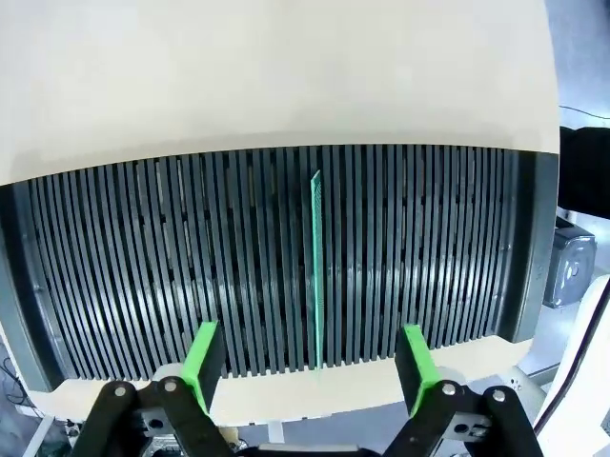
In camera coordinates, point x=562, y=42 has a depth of 44 inches.
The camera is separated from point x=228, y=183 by 9 inches.
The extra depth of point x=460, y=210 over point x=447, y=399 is 7 inches.
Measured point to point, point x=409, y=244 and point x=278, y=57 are 7 inches apart.
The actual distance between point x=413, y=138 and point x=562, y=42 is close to 68 inches.
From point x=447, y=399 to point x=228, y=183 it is 8 inches.
